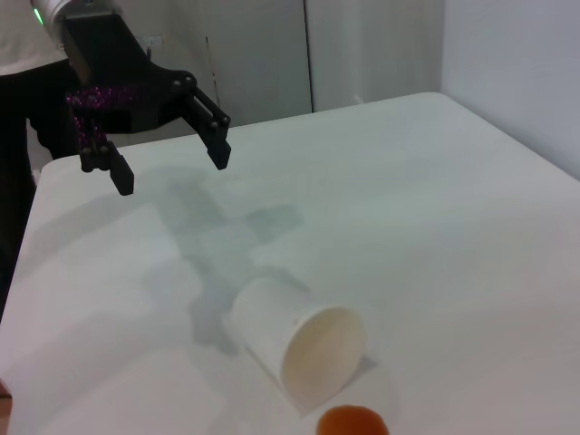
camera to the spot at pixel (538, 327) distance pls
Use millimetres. 447 millimeters
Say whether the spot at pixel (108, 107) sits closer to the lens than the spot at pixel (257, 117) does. yes
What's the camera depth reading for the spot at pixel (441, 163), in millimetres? 679 millimeters
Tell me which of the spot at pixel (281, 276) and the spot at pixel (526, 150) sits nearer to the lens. the spot at pixel (281, 276)
